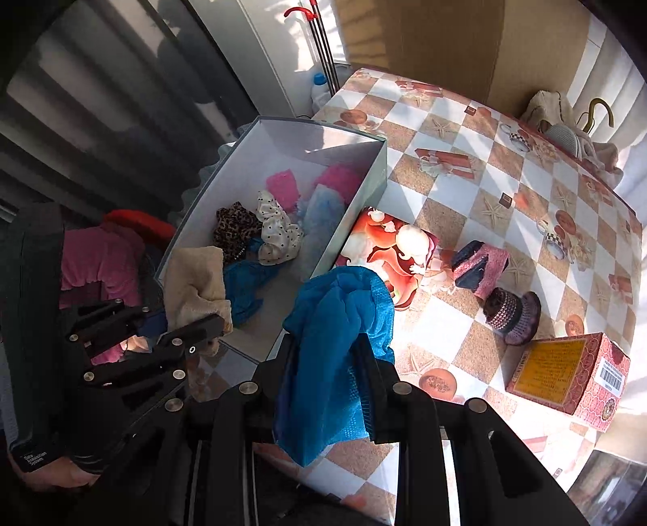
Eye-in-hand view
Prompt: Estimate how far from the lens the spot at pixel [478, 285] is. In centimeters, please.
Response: Roughly 26.1 centimeters.

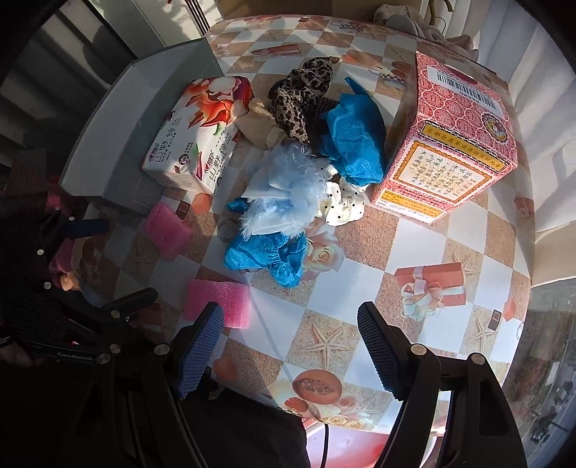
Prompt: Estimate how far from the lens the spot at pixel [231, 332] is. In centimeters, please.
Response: Roughly 22.5 centimeters.

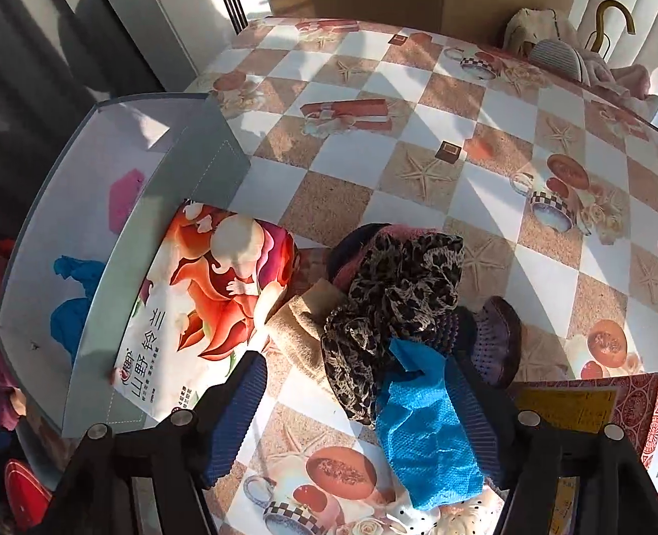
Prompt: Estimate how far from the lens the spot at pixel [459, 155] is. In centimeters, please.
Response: Roughly 26.3 centimeters.

